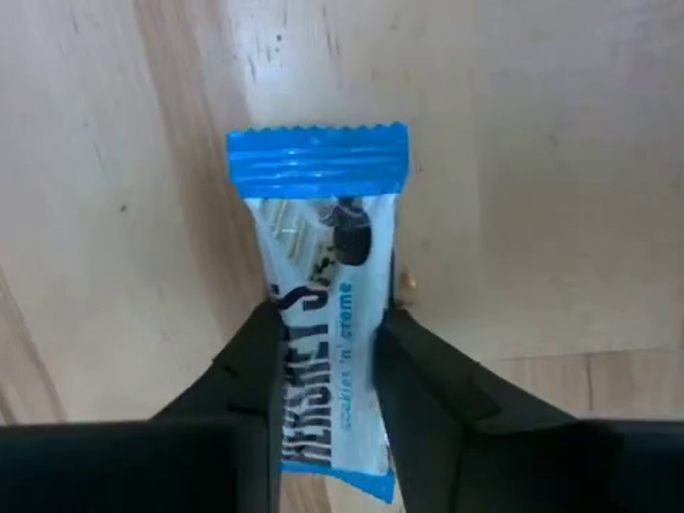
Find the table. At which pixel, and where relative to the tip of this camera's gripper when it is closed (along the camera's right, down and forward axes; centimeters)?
(36, 214), offset (-5.7, -2.5, -3.0)

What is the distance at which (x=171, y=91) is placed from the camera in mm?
69

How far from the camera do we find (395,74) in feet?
0.219

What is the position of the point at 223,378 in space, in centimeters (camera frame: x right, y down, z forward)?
(-1.8, 1.9, 7.0)

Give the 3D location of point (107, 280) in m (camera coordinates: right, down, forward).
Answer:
(-0.045, 0.004, 0.085)

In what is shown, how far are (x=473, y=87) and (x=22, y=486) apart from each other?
0.068m

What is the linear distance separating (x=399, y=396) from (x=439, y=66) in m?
0.056

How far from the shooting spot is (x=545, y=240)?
0.076m

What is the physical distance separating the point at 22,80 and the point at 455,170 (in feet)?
0.231

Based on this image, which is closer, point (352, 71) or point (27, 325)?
point (352, 71)

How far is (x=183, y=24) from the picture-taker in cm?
6.5

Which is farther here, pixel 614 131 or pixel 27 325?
pixel 27 325

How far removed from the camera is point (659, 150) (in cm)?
6.9

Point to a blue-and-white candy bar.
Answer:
(327, 285)

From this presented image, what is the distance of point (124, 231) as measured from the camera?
0.262 feet

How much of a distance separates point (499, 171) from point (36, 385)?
0.106 meters

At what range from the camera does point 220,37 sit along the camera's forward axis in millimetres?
65

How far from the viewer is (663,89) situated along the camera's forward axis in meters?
0.065
